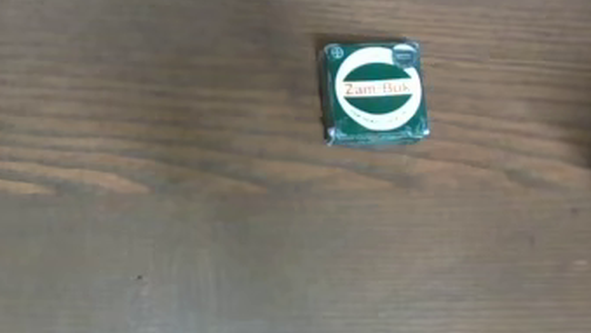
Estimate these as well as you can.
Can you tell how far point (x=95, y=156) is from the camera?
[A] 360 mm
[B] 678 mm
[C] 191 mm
[A]
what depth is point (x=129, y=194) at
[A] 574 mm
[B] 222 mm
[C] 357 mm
[C]
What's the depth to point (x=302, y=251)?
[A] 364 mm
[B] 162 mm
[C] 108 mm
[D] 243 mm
[A]
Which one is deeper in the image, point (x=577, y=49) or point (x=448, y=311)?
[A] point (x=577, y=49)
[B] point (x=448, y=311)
[A]
